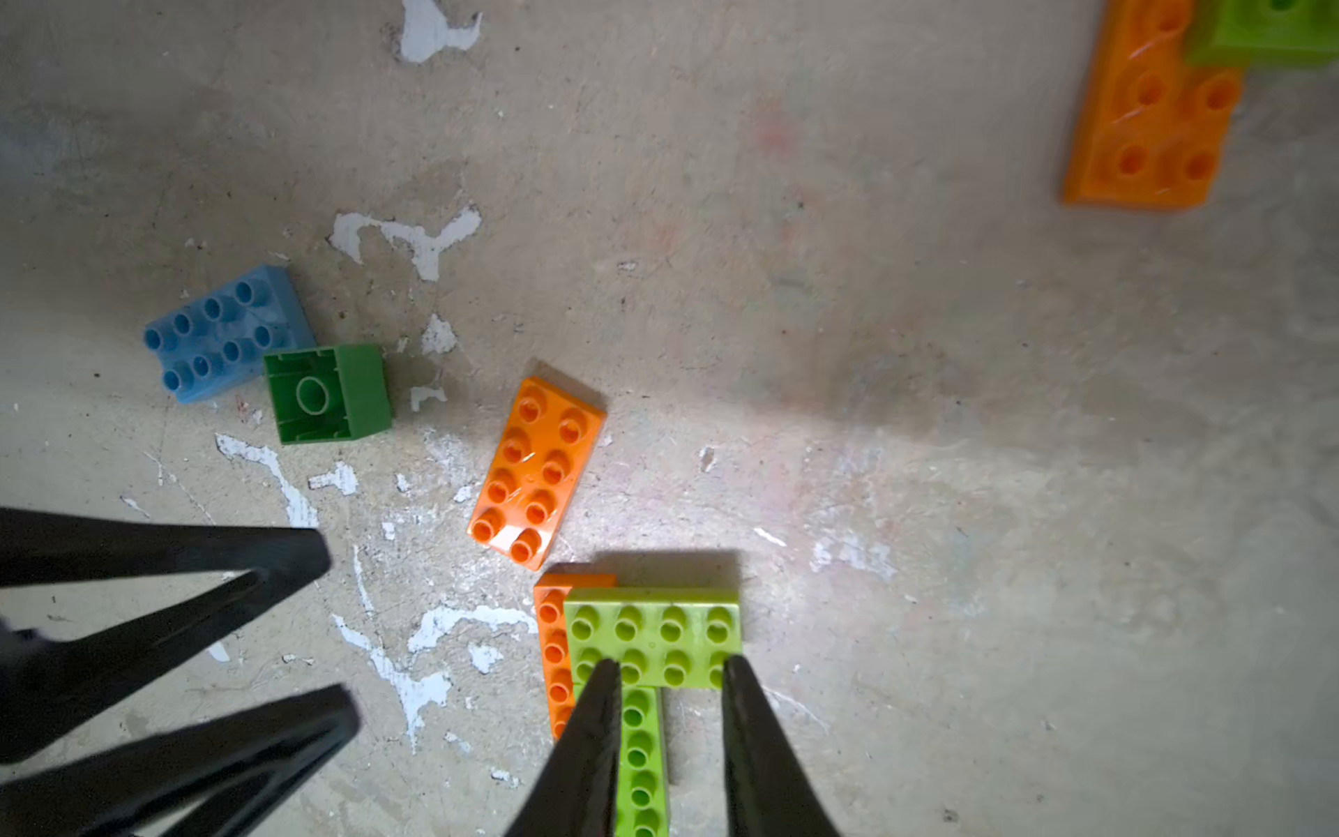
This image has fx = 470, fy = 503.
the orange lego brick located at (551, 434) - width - 3.2 centimetres
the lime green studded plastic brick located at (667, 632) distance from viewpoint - 16.5 centimetres
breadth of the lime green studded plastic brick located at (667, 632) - 3.4 centimetres
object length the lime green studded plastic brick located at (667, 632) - 6.1 centimetres
